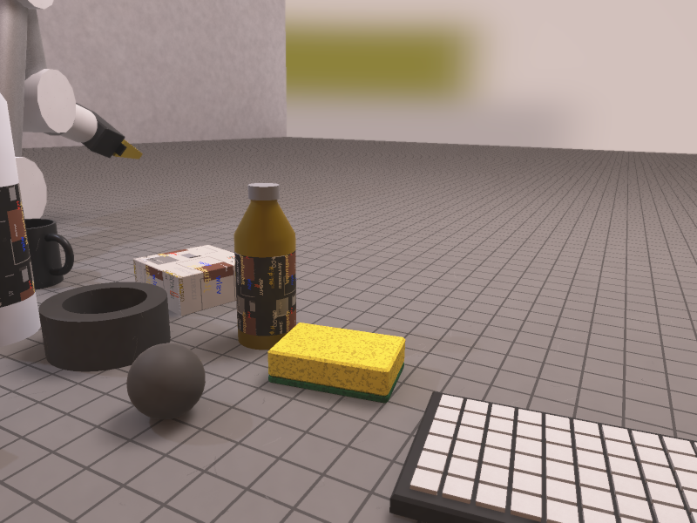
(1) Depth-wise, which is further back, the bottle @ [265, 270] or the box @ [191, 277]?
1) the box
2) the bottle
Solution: 1
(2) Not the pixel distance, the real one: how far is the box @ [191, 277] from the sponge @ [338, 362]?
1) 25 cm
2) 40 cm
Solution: 1
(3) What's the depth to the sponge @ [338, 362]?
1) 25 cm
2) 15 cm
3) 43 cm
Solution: 3
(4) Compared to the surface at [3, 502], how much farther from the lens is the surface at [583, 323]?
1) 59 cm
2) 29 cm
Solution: 2
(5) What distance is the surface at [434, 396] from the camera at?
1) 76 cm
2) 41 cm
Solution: 2
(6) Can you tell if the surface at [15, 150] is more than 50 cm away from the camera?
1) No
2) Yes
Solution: 2
